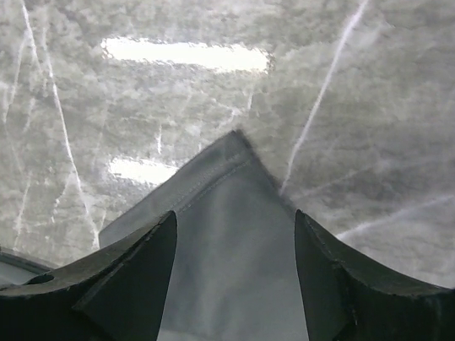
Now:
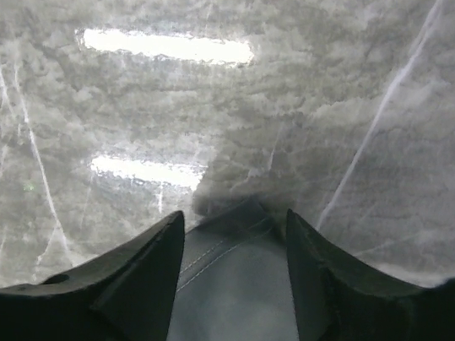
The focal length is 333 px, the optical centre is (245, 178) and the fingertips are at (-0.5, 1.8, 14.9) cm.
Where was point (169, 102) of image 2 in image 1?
[166, 53]
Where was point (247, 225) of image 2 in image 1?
[231, 160]
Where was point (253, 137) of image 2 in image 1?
[235, 80]
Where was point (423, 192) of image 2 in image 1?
[378, 124]
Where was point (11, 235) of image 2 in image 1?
[35, 180]
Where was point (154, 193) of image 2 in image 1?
[154, 135]
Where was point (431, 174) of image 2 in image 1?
[384, 107]
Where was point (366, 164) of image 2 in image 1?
[329, 100]
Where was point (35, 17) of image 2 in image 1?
out of view
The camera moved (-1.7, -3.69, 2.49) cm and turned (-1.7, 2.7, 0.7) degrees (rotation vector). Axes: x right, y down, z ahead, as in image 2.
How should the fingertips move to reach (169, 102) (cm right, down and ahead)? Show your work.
Same point in image 1: (166, 53)
Lens distortion: small
Without the rotation = (166, 53) rotated by (1.7, -2.7, -0.7) degrees = (147, 41)
Disparity in y = 41 − 102 = -61 px
Pixels from centre = 41 − 178 = -137 px
Depth = (focal length × move down − pixels from centre × move ahead) ÷ disparity = (333 × (-3.69) − (-137) × 2.49) ÷ (-61) = (-1228.77 − (-341.13)) ÷ (-61) = -887.64 ÷ (-61) = 14.6 cm
Right of the camera = (x − centre x) × depth ÷ focal length = (169 − 245) × 14.6 ÷ 333 = -3.3 cm
Down from the camera = (y − centre y) × depth ÷ focal length = (102 − 178) × 14.6 ÷ 333 = -3.3 cm
From the fingertips = (right, down, depth) − fingertips = (-3.3, -3.3, 14.6) − (-0.5, 1.8, 14.9) = (-2.8, -5.1, -0.3) cm
Between the fingers? no
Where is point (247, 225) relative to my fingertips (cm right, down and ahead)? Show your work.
Same point in image 1: (231, 160)
Lens distortion: small
Without the rotation = (231, 160) rotated by (1.7, -2.7, -0.7) degrees = (215, 150)
Disparity in y = 150 − 225 = -75 px
Pixels from centre = 150 − 178 = -28 px
Depth = (focal length × move down − pixels from centre × move ahead) ÷ disparity = (333 × (-3.69) − (-28) × 2.49) ÷ (-75) = (-1228.77 − (-69.72)) ÷ (-75) = -1159.05 ÷ (-75) = 15.5 cm
Right of the camera = (x − centre x) × depth ÷ focal length = (247 − 245) × 15.5 ÷ 333 = 0.1 cm
Down from the camera = (y − centre y) × depth ÷ focal length = (225 − 178) × 15.5 ÷ 333 = 2.2 cm
From the fingertips = (right, down, depth) − fingertips = (0.1, 2.2, 15.5) − (-0.5, 1.8, 14.9) = (0.6, 0.4, 0.6) cm
Between the fingers? yes
